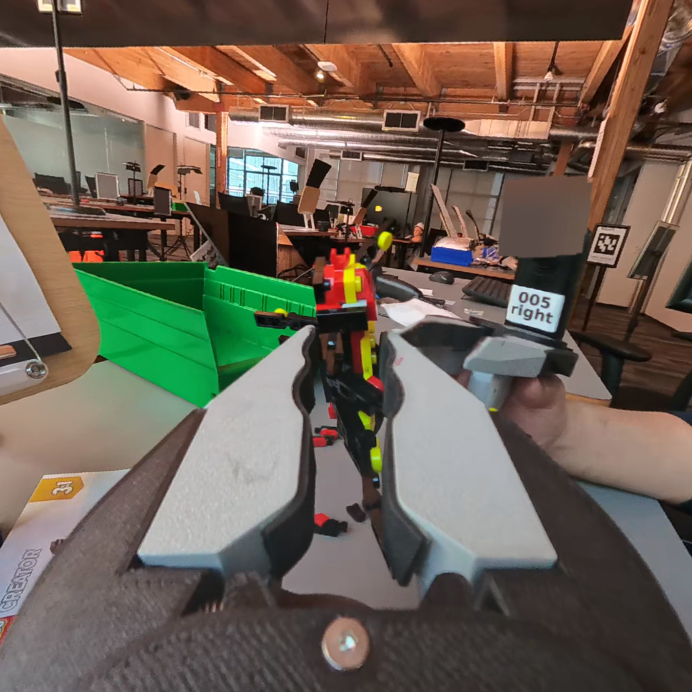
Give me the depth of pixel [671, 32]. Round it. 330 centimeters
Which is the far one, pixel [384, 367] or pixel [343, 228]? Pixel [343, 228]
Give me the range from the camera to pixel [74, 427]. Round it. 33 centimeters
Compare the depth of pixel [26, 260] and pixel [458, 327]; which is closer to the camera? Pixel [458, 327]
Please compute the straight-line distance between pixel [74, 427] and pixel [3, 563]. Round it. 15 centimeters
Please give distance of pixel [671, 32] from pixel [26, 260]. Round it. 482 centimeters
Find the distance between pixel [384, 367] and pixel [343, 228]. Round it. 442 centimeters
